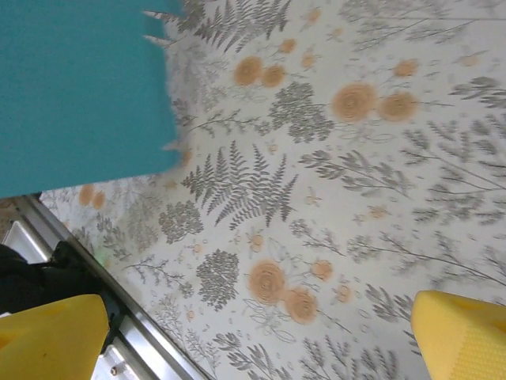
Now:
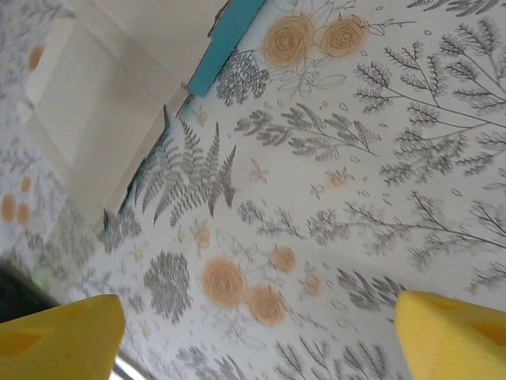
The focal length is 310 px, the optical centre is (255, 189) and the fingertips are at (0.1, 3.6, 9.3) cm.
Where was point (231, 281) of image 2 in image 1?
[274, 282]
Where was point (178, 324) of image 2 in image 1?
[220, 312]
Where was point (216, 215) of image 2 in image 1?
[271, 227]
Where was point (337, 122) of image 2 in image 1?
[383, 169]
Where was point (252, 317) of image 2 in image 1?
[287, 314]
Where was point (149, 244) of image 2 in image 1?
[208, 242]
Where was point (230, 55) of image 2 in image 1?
[304, 105]
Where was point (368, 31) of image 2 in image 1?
[416, 106]
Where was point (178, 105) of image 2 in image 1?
[254, 136]
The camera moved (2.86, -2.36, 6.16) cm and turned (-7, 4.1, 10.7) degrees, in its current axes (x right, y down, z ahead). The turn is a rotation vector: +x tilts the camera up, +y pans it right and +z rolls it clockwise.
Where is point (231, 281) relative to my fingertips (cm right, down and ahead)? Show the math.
Match in image 1: (274, 282)
Lens distortion: small
With the camera's turn undone = (274, 282) rotated by (7, -4.1, -10.7) degrees = (265, 239)
Shift in y = 239 - 281 = -42 px
Pixels from centre = 239 - 189 = 50 px
Depth = (focal length · move down - pixels from centre · move ahead) / shift = (310 · (-2.36) - 50 · 6.16) / (-42) = (-731.6 - 308) / (-42) = -1039.6 / (-42) = 24.8 cm
Right of the camera = (x - centre x) · depth / focal length = (231 - 255) · 24.8 / 310 = -1.9 cm
Down from the camera = (y - centre y) · depth / focal length = (281 - 189) · 24.8 / 310 = 7.4 cm
From the fingertips = (right, down, depth) - fingertips = (-1.9, 7.4, 24.8) - (0.1, 3.6, 9.3) = (-2.0, 3.8, 15.5) cm
Between the fingers? no
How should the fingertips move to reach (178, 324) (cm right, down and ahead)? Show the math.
Match in image 1: (220, 312)
Lens distortion: small
With the camera's turn undone = (220, 312) rotated by (7, -4.1, -10.7) degrees = (219, 277)
Shift in y = 277 - 324 = -47 px
Pixels from centre = 277 - 189 = 88 px
Depth = (focal length · move down - pixels from centre · move ahead) / shift = (310 · (-2.36) - 88 · 6.16) / (-47) = (-731.6 - 542.08) / (-47) = -1273.68 / (-47) = 27.1 cm
Right of the camera = (x - centre x) · depth / focal length = (178 - 255) · 27.1 / 310 = -6.7 cm
Down from the camera = (y - centre y) · depth / focal length = (324 - 189) · 27.1 / 310 = 11.8 cm
From the fingertips = (right, down, depth) - fingertips = (-6.7, 11.8, 27.1) - (0.1, 3.6, 9.3) = (-6.8, 8.2, 17.8) cm
Between the fingers? no
